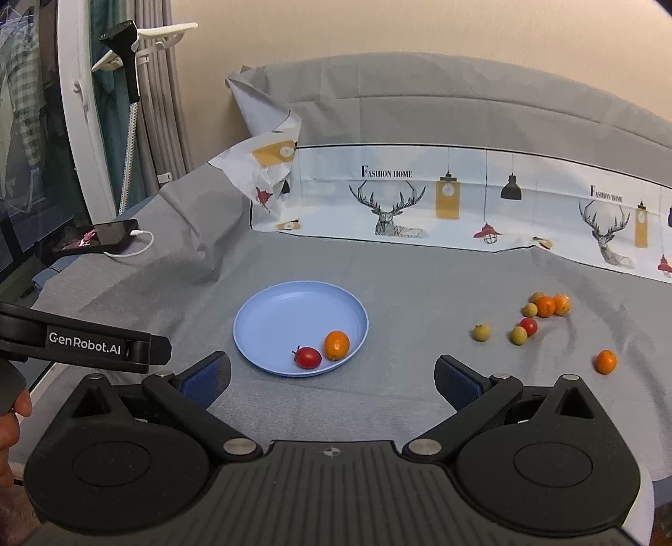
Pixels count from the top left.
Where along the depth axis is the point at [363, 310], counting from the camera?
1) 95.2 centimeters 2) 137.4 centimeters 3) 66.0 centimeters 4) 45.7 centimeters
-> 4)
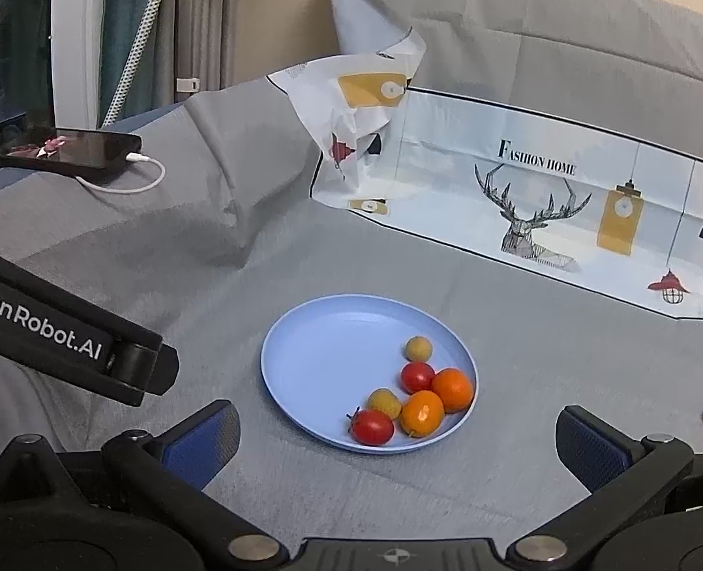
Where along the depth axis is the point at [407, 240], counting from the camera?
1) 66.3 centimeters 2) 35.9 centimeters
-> 1)
